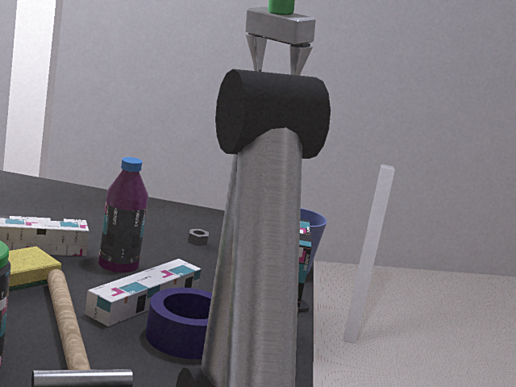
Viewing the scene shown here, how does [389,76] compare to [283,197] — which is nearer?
[283,197]

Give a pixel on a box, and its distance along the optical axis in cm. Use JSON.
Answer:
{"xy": [138, 291], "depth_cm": 121.6}

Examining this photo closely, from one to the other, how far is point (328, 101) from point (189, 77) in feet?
9.686

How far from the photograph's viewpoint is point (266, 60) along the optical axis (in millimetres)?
3724

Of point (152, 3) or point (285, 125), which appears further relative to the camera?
point (152, 3)

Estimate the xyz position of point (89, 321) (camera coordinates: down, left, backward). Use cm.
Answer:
(16.9, 22.2, -119.0)

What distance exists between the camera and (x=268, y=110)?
2.475 feet

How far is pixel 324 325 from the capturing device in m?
3.463

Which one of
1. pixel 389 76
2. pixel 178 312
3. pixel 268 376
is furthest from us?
pixel 389 76

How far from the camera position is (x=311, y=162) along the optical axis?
154.17 inches

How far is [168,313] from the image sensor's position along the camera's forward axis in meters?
1.144

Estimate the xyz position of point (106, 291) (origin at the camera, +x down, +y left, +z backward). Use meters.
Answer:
(0.130, 0.201, -1.200)

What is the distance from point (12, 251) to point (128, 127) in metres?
2.448

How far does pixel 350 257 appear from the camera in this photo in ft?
13.489

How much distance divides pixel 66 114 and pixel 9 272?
8.895 ft

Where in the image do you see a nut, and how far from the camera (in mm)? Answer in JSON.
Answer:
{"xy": [198, 237], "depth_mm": 1500}

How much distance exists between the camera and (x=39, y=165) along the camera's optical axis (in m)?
2.559

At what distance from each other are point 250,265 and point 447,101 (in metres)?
3.361

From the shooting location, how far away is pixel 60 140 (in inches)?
144.38
